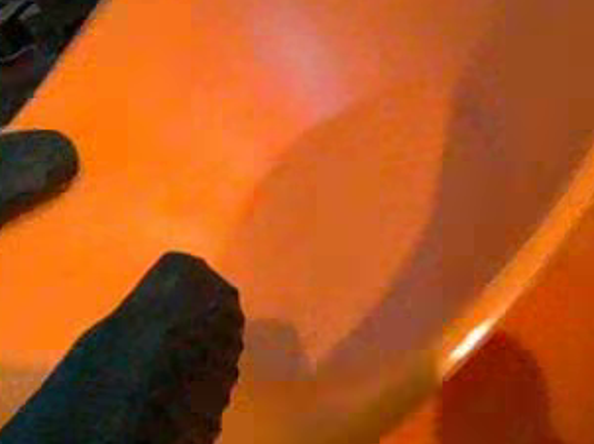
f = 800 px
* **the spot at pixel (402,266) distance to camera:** 190mm
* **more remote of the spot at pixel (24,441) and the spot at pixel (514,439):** The spot at pixel (514,439)
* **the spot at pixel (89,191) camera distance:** 235mm
